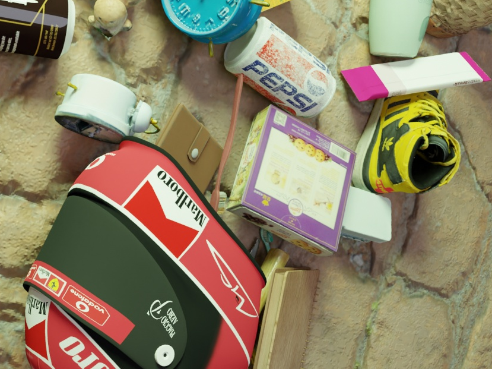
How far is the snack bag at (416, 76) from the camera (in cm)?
77.8
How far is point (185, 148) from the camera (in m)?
0.643
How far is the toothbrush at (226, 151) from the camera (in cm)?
67.9
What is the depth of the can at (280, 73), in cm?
69.6
